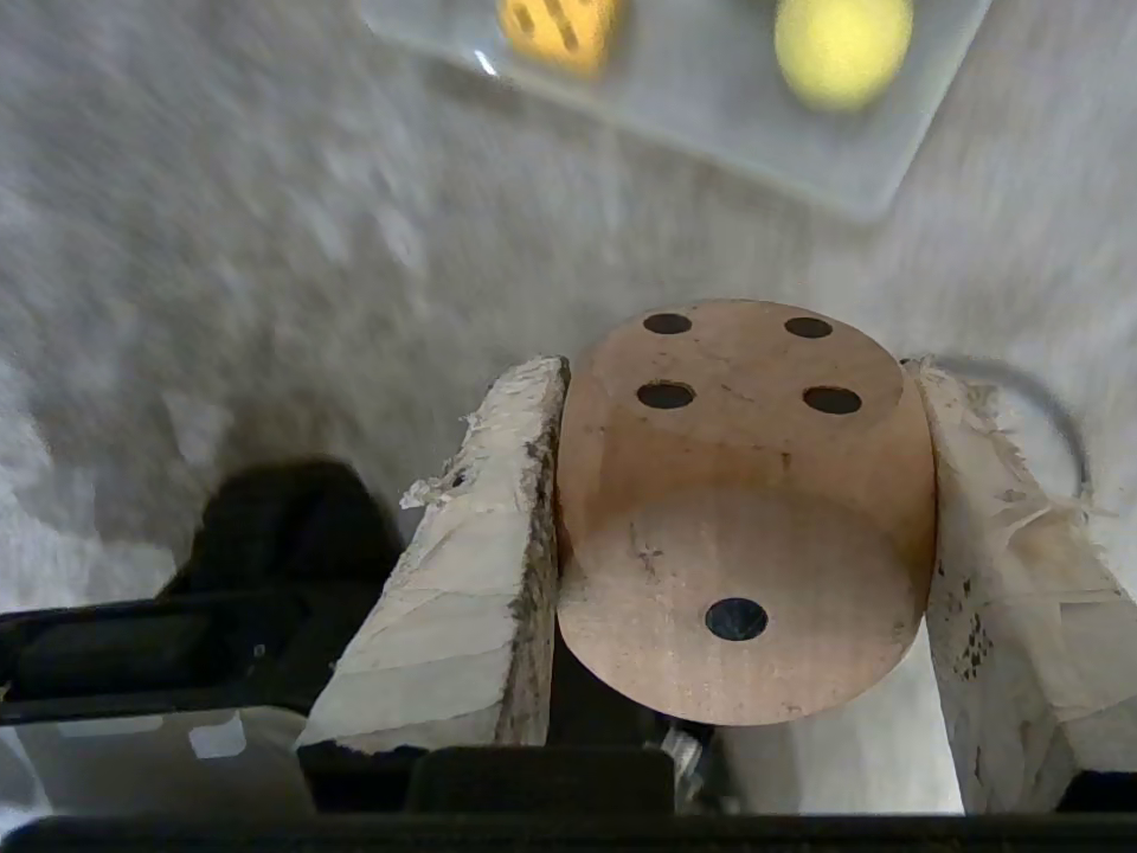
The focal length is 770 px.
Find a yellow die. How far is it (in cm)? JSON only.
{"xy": [556, 37], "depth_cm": 35.9}
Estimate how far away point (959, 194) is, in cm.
43.2
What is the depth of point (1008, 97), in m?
0.405
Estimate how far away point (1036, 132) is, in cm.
41.3
